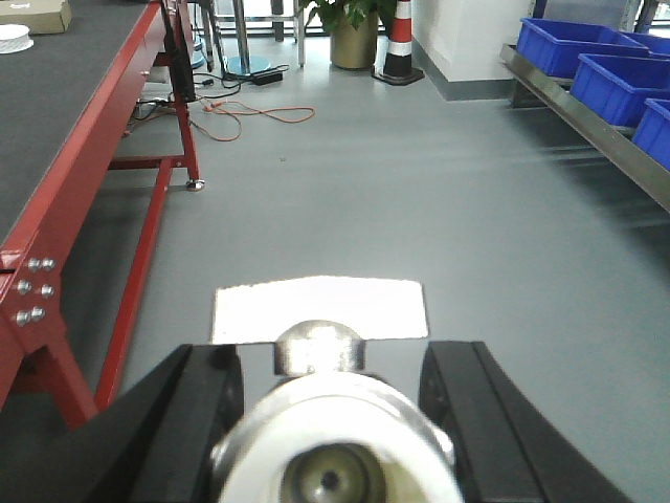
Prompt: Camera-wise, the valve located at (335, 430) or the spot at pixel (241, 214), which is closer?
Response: the valve located at (335, 430)

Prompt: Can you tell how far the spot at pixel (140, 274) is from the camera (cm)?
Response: 153.0 cm

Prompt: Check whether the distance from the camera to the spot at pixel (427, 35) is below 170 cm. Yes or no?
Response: no

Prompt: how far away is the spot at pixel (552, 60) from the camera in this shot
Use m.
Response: 2.223 m

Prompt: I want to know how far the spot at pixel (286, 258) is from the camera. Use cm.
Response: 181.0 cm

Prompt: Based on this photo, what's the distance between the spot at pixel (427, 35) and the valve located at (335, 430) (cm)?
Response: 320.4 cm

